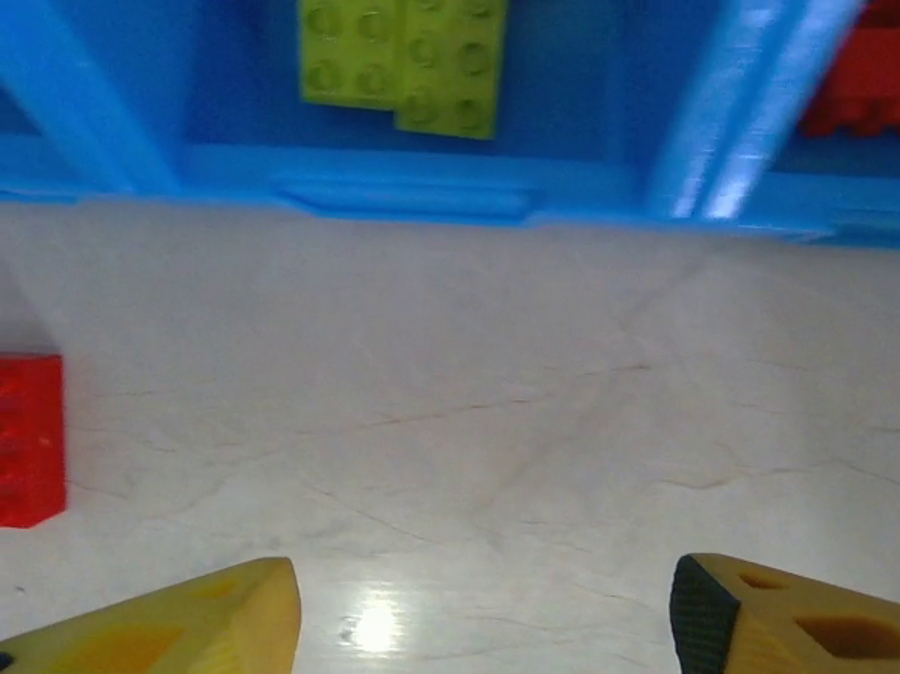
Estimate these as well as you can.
Question: If a bug swapped left and right in a detector, which object would it wrongly call the left one, the red lego at x=32, y=378 or the lime-green brick at x=451, y=37?
Answer: the lime-green brick

Question: Suppose the red lego at x=32, y=378 gets towed away from the lime-green brick at x=451, y=37. Which side of the red lego at x=32, y=378 is at the front, right or left?
Answer: left

